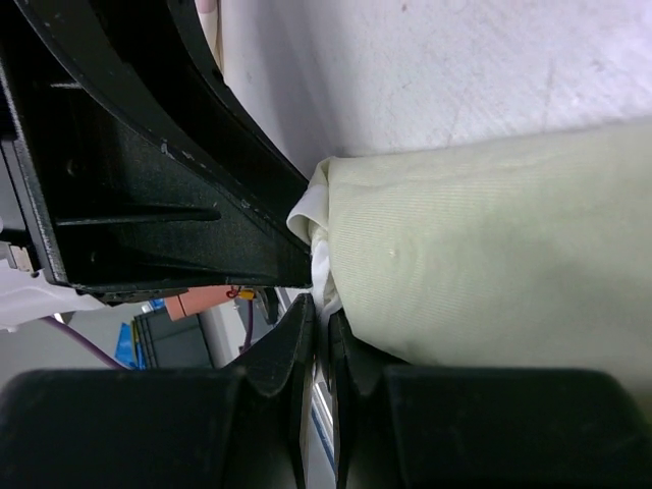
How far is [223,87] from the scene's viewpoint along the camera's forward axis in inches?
6.36

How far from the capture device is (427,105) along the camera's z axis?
3.52 inches

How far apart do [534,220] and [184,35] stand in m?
0.14

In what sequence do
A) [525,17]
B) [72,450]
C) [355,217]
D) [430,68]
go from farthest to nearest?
[355,217]
[430,68]
[525,17]
[72,450]

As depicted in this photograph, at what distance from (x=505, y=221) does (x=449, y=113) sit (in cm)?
2.7

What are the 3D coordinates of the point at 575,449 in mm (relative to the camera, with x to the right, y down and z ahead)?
(19, 15, 30)

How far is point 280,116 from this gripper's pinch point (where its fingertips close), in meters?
0.10

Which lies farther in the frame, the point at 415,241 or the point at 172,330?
the point at 172,330

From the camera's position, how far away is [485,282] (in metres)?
0.08

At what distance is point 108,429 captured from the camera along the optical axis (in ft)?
0.10

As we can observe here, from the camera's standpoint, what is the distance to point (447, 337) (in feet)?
0.29

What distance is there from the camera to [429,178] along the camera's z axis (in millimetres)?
90

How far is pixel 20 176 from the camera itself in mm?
122

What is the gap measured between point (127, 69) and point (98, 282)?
66 mm

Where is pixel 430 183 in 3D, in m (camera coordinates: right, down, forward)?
(0.024, -0.013, 0.089)

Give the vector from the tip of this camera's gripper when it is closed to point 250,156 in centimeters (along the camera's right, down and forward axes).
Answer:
(-2.6, -5.3, 0.9)

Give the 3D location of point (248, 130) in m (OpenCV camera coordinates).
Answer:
(-0.030, -0.044, 0.157)

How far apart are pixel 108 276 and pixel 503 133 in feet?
0.40

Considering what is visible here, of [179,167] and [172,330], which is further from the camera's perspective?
[172,330]

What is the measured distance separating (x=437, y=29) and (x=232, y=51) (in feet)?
0.67

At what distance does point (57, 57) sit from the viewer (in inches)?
4.01

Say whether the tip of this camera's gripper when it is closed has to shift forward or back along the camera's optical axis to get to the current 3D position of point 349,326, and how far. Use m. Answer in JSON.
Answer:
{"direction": "back", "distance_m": 0.044}

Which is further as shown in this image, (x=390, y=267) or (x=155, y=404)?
(x=390, y=267)

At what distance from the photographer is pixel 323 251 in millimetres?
122

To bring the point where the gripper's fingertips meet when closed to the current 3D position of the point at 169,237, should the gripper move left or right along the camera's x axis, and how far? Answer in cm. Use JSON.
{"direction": "left", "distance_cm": 4.7}

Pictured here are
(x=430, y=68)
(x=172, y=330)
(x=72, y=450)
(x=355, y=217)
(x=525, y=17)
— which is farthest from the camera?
(x=172, y=330)

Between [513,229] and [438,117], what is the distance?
0.102 feet
